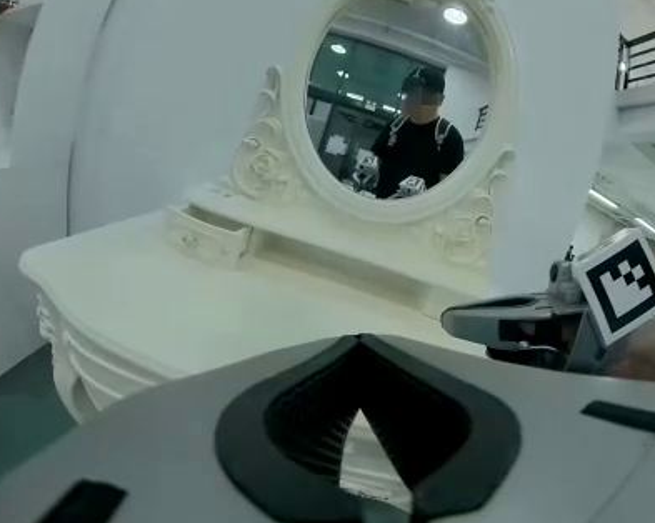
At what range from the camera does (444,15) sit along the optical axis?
39.5 cm

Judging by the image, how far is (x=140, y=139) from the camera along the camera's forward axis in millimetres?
605

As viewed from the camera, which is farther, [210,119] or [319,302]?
[210,119]

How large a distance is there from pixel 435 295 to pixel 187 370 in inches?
18.00

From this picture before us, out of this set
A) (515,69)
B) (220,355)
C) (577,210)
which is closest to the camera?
(220,355)

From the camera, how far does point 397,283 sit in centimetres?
57.6

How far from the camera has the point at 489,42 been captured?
39.2cm

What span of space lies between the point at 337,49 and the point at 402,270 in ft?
1.77

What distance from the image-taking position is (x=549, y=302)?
17.2 centimetres

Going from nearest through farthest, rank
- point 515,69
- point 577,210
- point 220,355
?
point 220,355 → point 515,69 → point 577,210

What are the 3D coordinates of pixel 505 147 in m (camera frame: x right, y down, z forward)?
(0.419, -0.258, 0.465)

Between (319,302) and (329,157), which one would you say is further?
(329,157)

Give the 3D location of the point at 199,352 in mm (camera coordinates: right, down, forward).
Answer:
(-153, 112, 288)

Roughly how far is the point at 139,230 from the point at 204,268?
0.633 feet

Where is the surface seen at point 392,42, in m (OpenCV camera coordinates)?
(0.148, -0.519, 0.448)

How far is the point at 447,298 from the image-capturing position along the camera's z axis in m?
0.50

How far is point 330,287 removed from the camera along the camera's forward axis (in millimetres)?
539

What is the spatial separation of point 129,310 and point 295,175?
1.395 feet

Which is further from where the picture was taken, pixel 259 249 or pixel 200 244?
pixel 259 249

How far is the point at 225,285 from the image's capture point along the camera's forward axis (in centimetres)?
42.5

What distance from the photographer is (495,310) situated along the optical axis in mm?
196

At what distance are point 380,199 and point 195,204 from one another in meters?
0.41

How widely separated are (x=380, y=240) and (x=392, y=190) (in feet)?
0.41
